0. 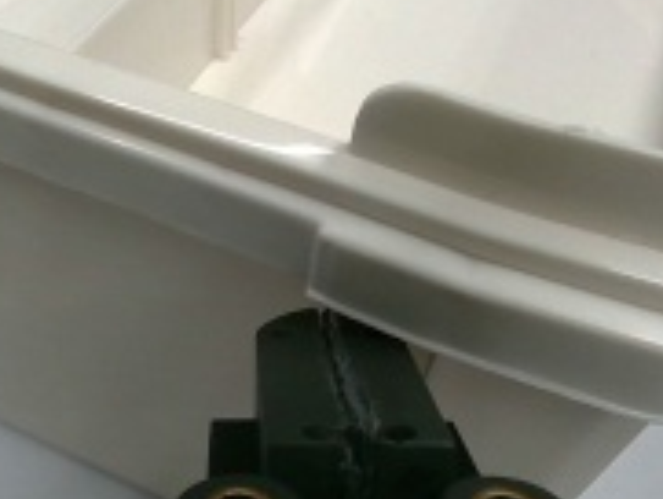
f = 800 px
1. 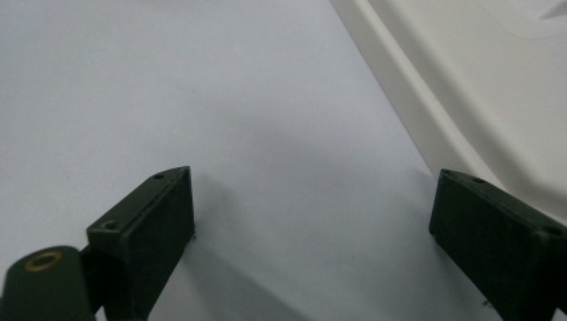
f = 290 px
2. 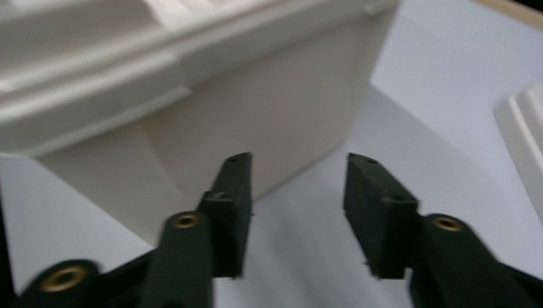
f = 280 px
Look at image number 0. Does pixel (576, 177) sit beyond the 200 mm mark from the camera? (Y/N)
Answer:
N
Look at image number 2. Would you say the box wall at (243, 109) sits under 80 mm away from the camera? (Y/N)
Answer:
N
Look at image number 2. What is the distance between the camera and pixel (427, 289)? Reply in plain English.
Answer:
Pixel (427, 289) sits 63 mm from the camera.
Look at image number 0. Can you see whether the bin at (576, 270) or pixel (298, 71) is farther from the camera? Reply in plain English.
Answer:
Between the bin at (576, 270) and pixel (298, 71), the greater distance from the camera belongs to pixel (298, 71).
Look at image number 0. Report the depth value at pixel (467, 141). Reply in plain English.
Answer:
The z-distance from the camera to pixel (467, 141) is 86 mm.
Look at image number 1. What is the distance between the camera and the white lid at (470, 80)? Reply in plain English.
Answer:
The white lid at (470, 80) lies at roughly 97 mm from the camera.
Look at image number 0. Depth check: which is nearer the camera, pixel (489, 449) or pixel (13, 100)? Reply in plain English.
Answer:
Weighing pixel (489, 449) against pixel (13, 100) for camera distance, the nearer is pixel (13, 100).
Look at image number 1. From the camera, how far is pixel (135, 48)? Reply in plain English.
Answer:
Pixel (135, 48) sits 141 mm from the camera.
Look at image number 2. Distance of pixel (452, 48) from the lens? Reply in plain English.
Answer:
The distance from the camera to pixel (452, 48) is 267 mm.
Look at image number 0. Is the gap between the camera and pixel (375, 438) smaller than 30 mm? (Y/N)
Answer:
N
